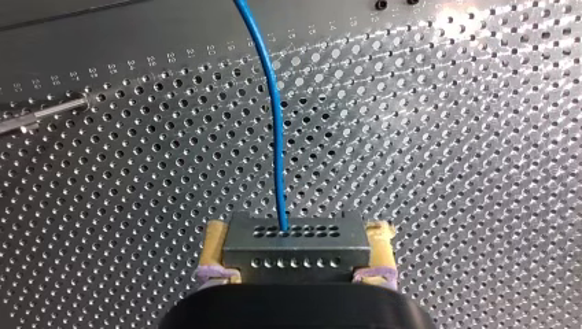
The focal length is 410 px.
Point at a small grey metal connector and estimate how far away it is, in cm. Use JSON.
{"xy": [295, 237], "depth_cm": 11.5}
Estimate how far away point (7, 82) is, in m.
0.414
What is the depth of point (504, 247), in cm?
47.1
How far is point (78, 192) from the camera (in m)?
0.451
